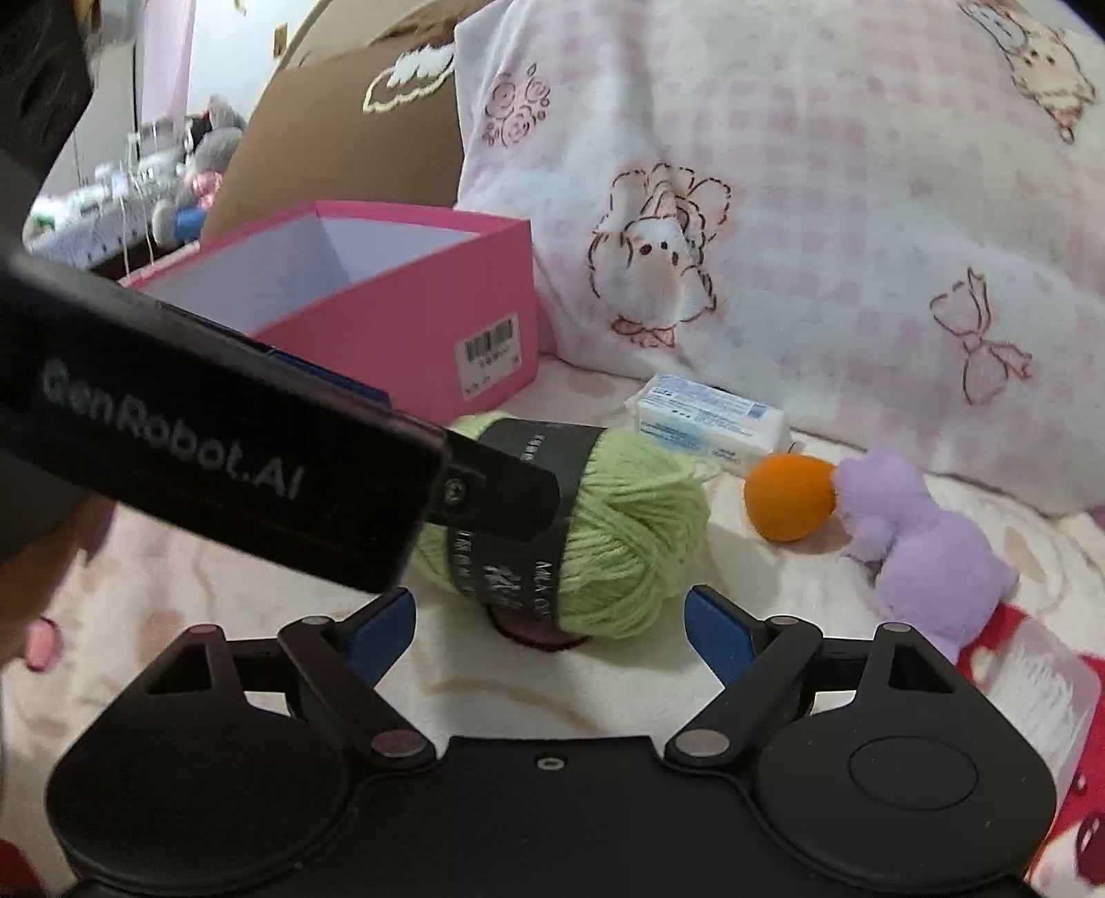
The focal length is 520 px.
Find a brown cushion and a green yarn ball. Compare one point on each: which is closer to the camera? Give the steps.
Brown cushion: pixel (312, 141), depth ≈ 50.9 cm
Green yarn ball: pixel (642, 512), depth ≈ 16.6 cm
Depths: 16.6 < 50.9
Closer to the camera: green yarn ball
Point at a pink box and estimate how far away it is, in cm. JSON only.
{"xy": [416, 304], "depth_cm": 23.3}
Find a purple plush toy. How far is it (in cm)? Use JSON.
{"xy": [941, 581], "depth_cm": 15.8}
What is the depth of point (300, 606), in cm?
20.6
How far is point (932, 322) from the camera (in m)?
0.22
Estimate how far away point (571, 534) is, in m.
0.16
